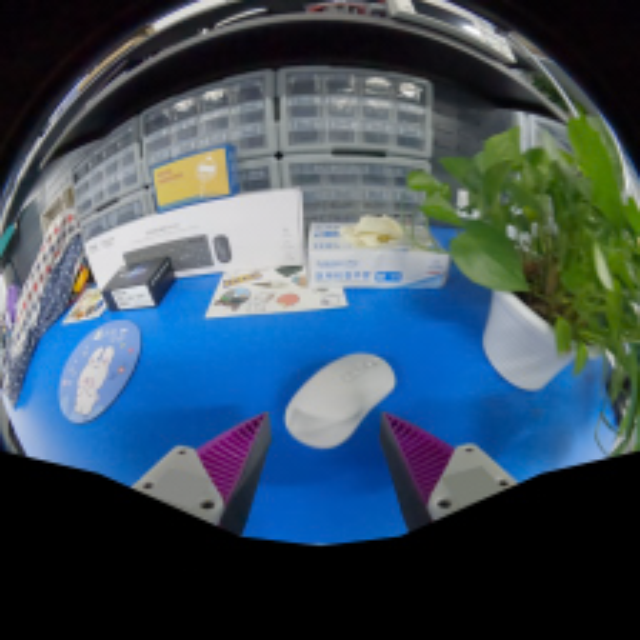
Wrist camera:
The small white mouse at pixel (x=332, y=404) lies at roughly 8 inches from the camera.
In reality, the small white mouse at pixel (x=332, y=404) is 2 inches wide.
